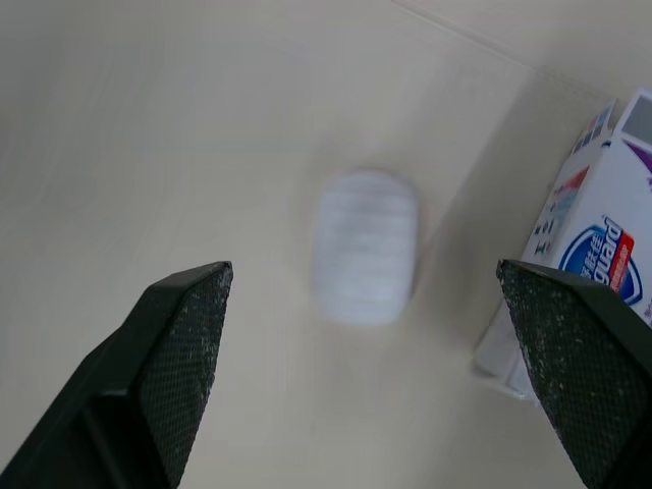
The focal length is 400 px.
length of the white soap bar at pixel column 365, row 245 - 6.1 cm
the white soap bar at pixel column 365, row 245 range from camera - 15.3 cm
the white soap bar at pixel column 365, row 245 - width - 4.0 cm
